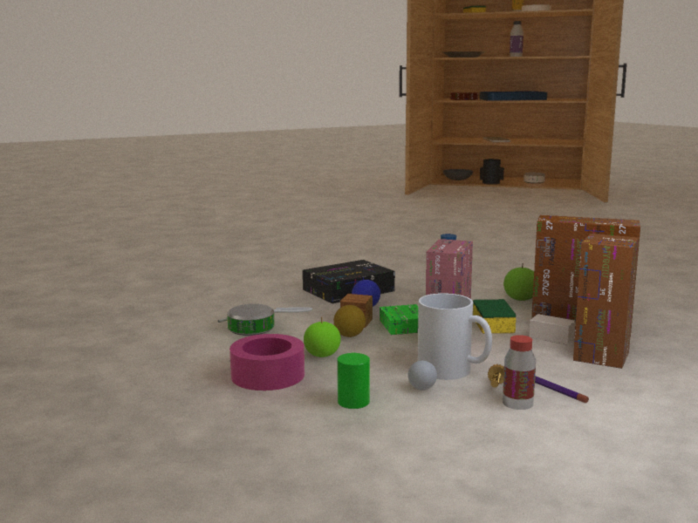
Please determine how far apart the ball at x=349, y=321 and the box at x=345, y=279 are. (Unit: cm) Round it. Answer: Roughly 24 centimeters in a straight line.
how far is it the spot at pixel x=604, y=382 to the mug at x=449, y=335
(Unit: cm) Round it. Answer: About 24 centimeters, straight-line.
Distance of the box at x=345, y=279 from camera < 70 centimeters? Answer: no
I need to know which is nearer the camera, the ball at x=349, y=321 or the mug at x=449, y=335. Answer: The mug, it seems.
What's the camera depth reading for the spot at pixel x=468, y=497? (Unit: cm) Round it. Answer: Looks like 82 centimeters.
